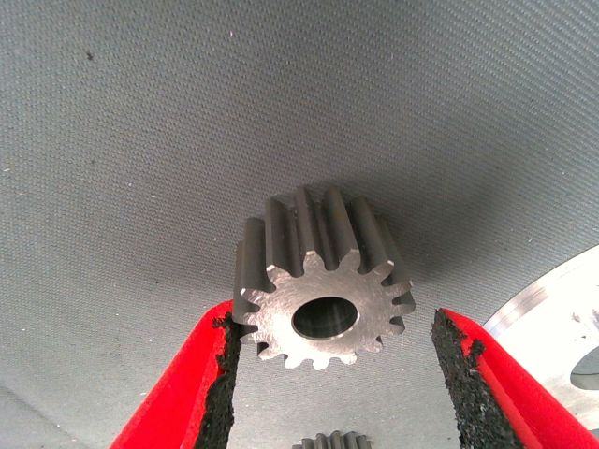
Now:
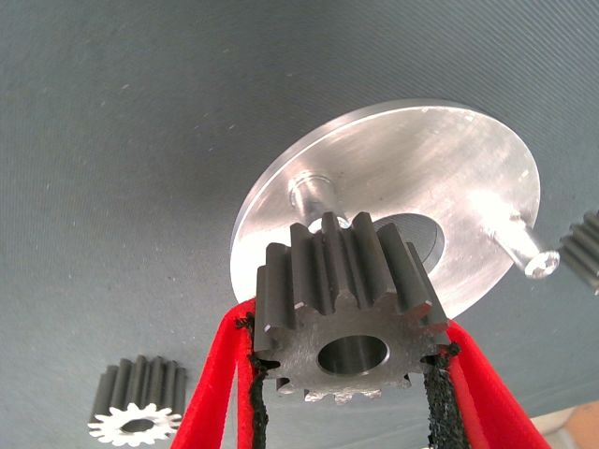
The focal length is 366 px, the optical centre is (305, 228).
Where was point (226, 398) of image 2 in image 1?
on the gripper
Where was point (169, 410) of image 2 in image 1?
out of view
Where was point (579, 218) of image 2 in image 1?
out of view
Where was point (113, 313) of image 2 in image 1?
[330, 397]
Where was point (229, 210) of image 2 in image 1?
[486, 310]
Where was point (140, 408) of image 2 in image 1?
out of view
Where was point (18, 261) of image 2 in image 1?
hidden
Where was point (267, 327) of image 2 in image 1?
on the gripper
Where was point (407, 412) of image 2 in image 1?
out of view
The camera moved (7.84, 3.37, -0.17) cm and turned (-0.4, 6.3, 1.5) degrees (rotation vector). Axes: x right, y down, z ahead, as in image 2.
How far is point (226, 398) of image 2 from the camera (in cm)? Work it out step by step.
Match in image 1: it moves with the camera, so can't triangulate
Estimated depth ≈ 6.8 cm
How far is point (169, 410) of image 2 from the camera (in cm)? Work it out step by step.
Match in image 1: out of view, so can't triangulate
Estimated depth ≈ 16.8 cm
